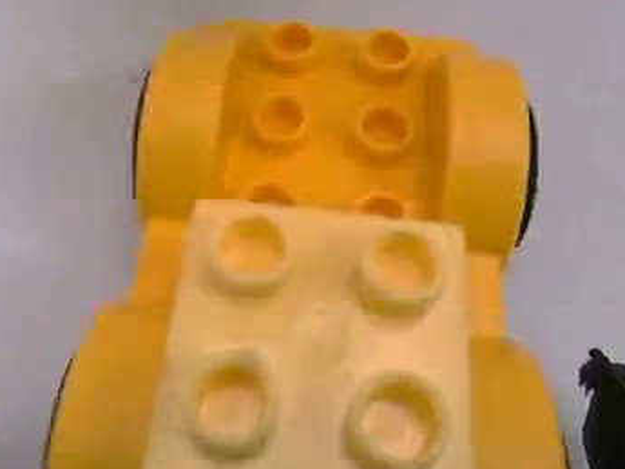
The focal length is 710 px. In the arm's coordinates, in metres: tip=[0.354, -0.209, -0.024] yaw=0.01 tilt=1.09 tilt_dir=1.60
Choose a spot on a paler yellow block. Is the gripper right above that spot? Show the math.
Paler yellow block: pixel (299, 431)
Where the gripper would land: (272, 404)
Error right in the picture: about 0.004 m
Error up in the picture: about -0.010 m
Picture right, in the arm's axes = (cos(yaw), sin(yaw)) = (cos(0.01), sin(0.01)) = (1.000, 0.010)
Picture up, in the arm's axes = (-sin(yaw), cos(yaw)) = (-0.010, 1.000)
Move = error right * picture right + error up * picture up = 0.004 * (1.000, 0.010) + (-0.010) * (-0.010, 1.000) = (0.004, -0.010) m
Target = tip + move = (0.354, -0.209) + (0.004, -0.010) = (0.358, -0.219) m
Length of the move = sqrt(0.004^2 + (-0.010)^2) = 0.011 m
Lined up (within 0.02 m)? 0.011 < 0.02, so yes
